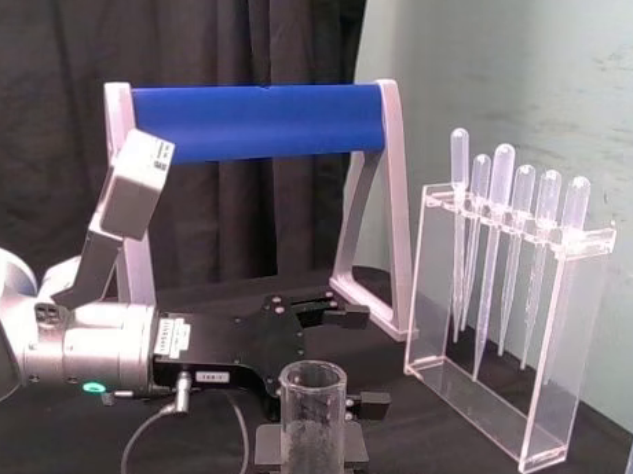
Q1. Give me the range from the camera to pixel (x=138, y=26). Use centimeters. Tell me briefly.
A1. About 104 cm from the camera.

Q2. Report the depth value at pixel (x=153, y=221). Use centimeters. Tell me briefly.
A2. 111 cm, roughly.

Q3. How far into the scene is pixel (x=14, y=318), counting from the camera? Use centimeters. Tell me briefly.
A3. Maybe 31 cm.

Q4. What's the z-distance of pixel (x=193, y=276) from the camera? Use centimeters. Tell me briefly.
A4. 113 cm.

Q5. Tell me how far into the scene pixel (x=165, y=202) sits, measured from the camera. Use centimeters. Tell me briefly.
A5. Depth: 109 cm.

Q6. Tell me the distance from the viewpoint to pixel (x=40, y=65). Use centimeters. Tell me briefly.
A6. 100 cm from the camera.

